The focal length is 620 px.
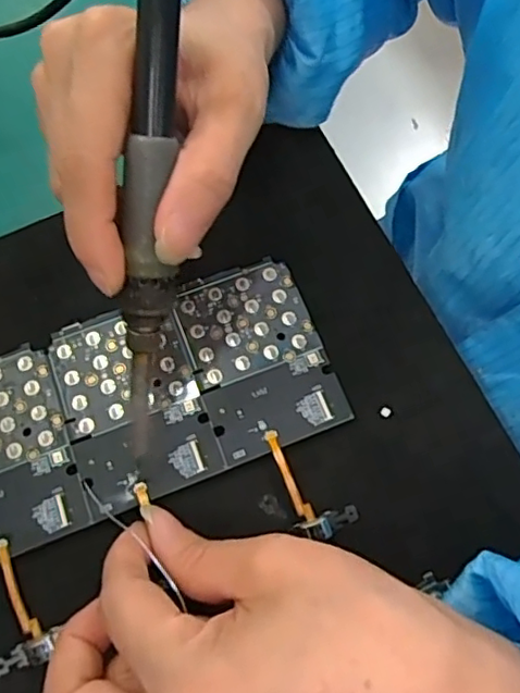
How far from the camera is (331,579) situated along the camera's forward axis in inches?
7.76

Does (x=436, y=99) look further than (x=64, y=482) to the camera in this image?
Yes

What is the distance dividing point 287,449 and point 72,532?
0.090 m

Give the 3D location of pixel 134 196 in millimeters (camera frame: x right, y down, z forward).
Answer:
(-40, -48, 193)

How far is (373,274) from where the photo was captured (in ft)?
0.955

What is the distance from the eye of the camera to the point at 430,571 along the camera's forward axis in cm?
24.9

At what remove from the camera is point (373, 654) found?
184 millimetres

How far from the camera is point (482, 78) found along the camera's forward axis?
261 mm

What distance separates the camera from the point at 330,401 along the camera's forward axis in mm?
263

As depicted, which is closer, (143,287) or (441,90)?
(143,287)

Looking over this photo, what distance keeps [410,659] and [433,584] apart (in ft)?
0.211

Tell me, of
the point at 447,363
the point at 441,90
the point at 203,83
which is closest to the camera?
the point at 203,83

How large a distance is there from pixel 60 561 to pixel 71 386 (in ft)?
0.220

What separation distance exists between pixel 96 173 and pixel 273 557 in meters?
0.132

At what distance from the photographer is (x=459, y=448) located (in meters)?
0.265

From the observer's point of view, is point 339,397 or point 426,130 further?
point 426,130

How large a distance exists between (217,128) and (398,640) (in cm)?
16.2

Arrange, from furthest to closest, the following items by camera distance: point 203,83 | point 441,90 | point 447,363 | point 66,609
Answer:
point 441,90 → point 447,363 → point 66,609 → point 203,83

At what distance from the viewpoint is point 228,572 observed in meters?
0.210

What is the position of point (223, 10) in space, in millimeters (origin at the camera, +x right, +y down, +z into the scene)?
(-14, -133, 234)

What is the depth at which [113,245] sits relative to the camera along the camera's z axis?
0.194 meters

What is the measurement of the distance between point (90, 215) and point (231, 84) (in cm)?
6.4

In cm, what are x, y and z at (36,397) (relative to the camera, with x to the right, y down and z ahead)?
(-9.3, 2.1, 25.9)
